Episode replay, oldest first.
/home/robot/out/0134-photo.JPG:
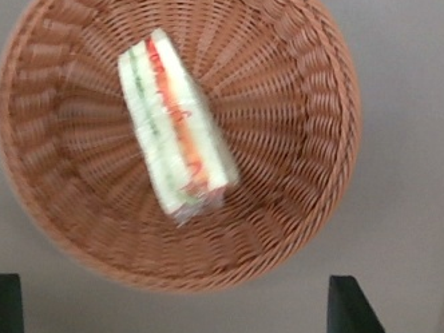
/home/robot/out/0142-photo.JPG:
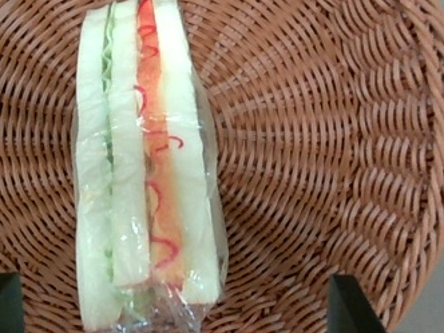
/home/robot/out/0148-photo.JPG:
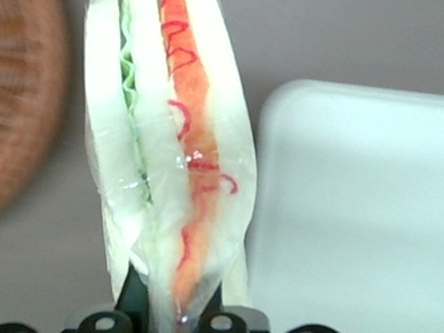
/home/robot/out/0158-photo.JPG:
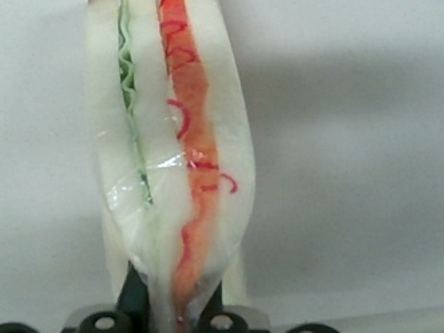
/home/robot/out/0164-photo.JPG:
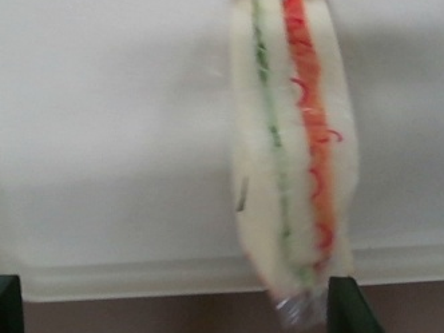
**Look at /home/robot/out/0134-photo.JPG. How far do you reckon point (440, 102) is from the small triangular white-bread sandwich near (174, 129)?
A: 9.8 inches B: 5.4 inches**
A

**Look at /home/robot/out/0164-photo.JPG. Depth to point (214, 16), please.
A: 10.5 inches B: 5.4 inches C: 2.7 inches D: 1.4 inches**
A

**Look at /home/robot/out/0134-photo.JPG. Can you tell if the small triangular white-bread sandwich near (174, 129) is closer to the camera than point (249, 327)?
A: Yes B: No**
A

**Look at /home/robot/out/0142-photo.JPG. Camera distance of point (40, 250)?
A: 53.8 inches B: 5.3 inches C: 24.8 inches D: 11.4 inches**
D

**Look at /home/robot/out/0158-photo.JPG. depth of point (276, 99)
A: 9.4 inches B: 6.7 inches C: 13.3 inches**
A

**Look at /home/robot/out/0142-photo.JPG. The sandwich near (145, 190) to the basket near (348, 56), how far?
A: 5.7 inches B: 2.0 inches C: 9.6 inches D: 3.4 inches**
A

